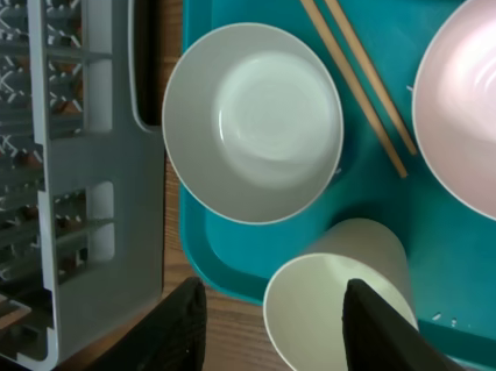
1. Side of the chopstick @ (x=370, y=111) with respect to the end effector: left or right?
right
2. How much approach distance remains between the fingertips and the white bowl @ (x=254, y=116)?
0.190 meters
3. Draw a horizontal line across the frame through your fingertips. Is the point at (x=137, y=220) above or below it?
above
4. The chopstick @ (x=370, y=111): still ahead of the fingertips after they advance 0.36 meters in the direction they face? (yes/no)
no
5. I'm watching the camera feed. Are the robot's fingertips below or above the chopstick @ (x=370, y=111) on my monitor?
below
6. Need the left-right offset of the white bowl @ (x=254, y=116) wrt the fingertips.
left: 0.014 meters
